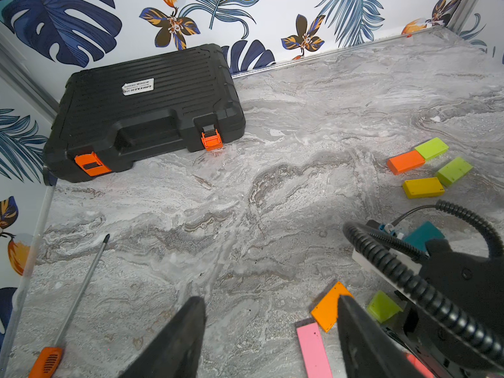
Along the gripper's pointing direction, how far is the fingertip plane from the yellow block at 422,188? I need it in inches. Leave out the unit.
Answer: 11
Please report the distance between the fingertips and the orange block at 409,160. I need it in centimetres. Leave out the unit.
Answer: 42
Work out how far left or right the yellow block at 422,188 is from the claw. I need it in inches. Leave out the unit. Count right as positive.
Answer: 10
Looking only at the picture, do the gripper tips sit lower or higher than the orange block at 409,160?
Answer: lower
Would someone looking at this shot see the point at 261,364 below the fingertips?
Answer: yes
